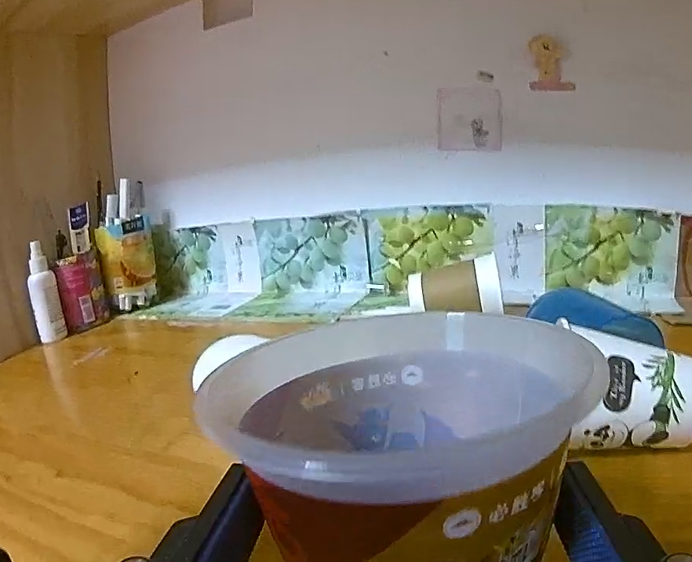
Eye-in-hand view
[INFO] the point at 219,41 distance to camera: 58.6 centimeters
[INFO] the point at 119,420 range from camera: 32.9 centimeters
[INFO] the point at 316,225 range from camera: 59.6 centimeters
[INFO] estimated depth of the point at 364,25: 51.5 centimeters
[INFO] depth offset the point at 510,87 relative to the point at 407,552: 40.3 centimeters
